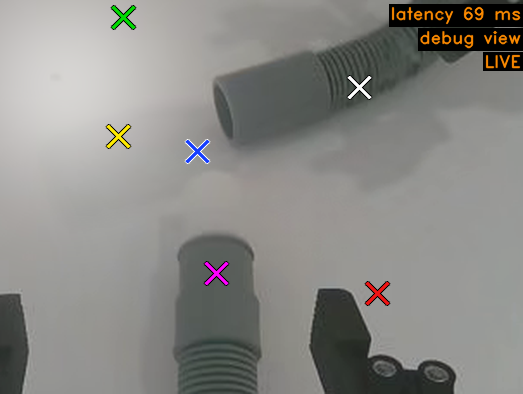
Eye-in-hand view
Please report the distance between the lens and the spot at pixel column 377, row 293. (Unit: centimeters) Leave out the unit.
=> 22.1
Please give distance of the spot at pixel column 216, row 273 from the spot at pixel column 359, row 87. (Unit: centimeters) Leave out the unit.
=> 10.2
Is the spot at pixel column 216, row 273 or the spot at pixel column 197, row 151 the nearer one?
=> spot at pixel column 216, row 273
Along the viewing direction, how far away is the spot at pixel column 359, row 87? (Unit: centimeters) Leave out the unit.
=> 25.7
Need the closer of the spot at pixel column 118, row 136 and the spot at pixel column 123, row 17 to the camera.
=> spot at pixel column 118, row 136
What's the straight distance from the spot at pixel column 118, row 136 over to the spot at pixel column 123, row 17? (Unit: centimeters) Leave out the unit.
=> 7.3
